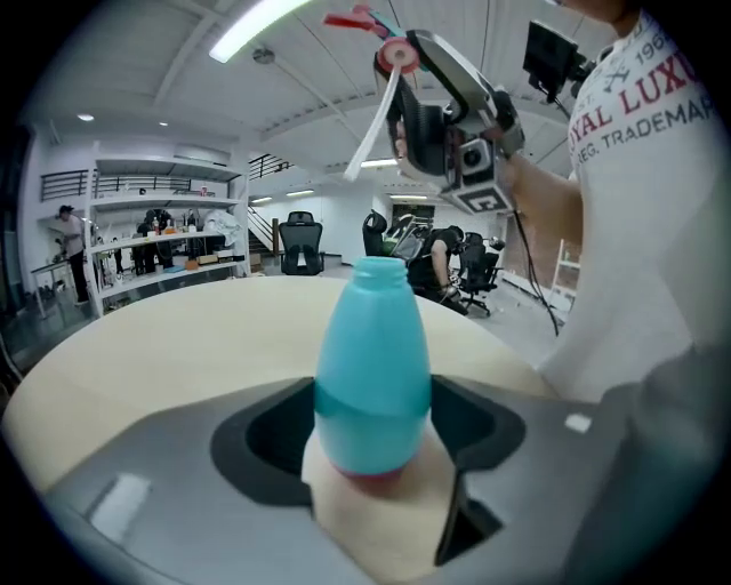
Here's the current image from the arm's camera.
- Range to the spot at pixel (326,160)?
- 350.4 cm.
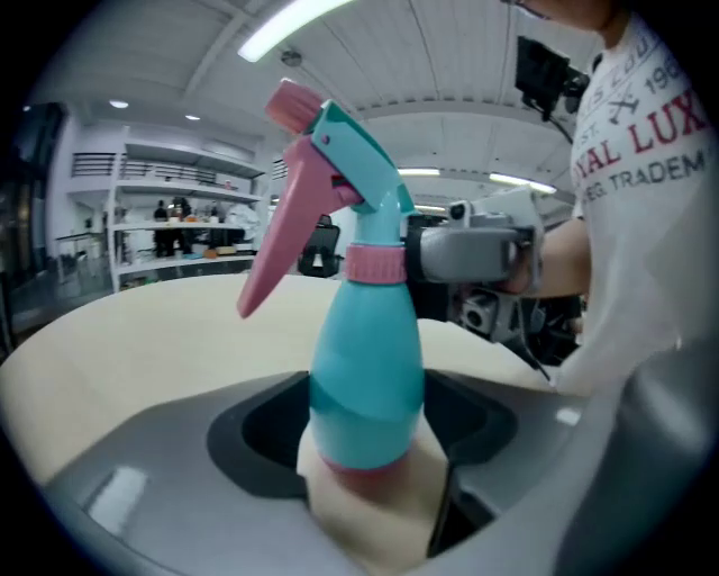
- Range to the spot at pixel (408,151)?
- 269.5 cm.
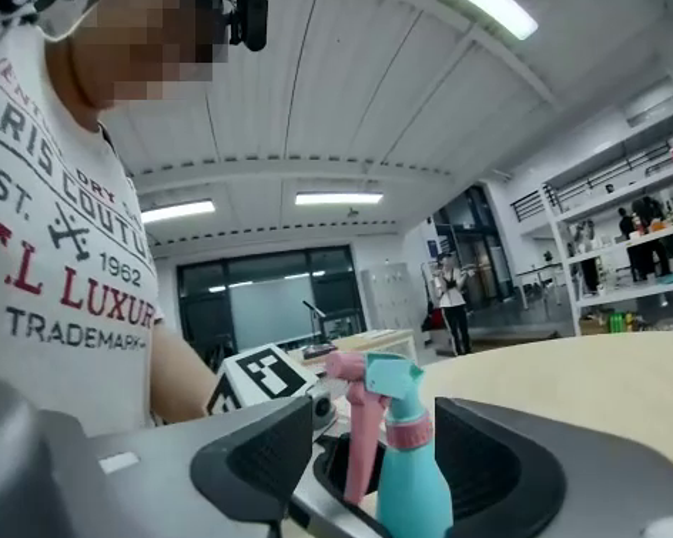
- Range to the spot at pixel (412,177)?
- 286.2 cm.
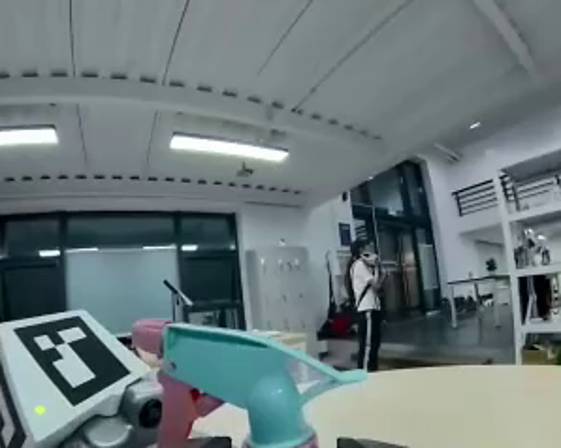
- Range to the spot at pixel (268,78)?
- 244.9 cm.
